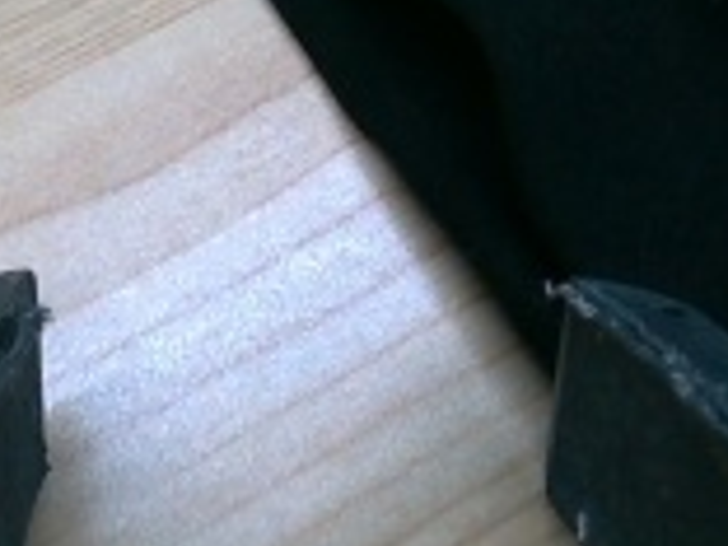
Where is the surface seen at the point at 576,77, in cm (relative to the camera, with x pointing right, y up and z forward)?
(2.5, 2.3, 12.7)

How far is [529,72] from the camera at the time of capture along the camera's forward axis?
4.95 inches

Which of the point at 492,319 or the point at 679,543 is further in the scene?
the point at 492,319

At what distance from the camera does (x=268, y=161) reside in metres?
0.127

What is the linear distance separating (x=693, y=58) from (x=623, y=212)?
29 millimetres

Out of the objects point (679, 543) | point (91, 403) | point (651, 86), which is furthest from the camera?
point (651, 86)

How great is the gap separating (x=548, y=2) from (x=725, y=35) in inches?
0.88

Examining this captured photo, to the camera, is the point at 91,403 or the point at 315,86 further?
the point at 315,86

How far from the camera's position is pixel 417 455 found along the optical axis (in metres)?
0.111

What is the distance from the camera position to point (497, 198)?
0.378ft

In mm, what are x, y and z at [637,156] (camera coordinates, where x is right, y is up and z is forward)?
(30, 13, 122)

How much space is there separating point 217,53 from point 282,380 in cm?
4.8

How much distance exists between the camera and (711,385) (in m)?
0.077

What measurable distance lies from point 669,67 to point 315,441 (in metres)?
0.064

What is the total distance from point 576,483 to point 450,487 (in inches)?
0.54

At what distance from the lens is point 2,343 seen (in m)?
0.080

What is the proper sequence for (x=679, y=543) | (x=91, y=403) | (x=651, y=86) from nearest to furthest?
(x=679, y=543), (x=91, y=403), (x=651, y=86)

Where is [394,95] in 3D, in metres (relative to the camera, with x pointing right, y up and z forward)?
(0.003, 0.022, 0.130)

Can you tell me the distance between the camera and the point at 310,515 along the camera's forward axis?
10.5 cm

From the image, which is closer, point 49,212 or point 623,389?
point 623,389

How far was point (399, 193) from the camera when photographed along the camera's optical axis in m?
0.127

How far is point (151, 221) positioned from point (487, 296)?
40 mm

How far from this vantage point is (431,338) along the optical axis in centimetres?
11.8
